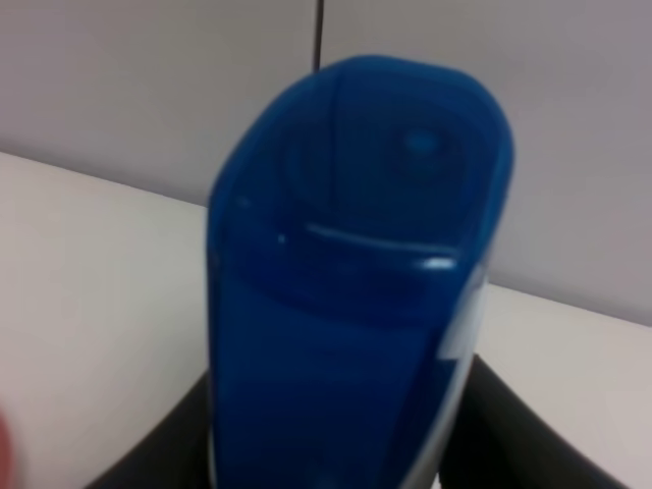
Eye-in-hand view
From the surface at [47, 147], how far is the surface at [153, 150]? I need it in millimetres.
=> About 72 millimetres apart.
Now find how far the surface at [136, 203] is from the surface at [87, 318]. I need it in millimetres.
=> About 84 millimetres, straight-line.
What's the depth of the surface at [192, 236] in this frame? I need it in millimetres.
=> 319 millimetres or so.
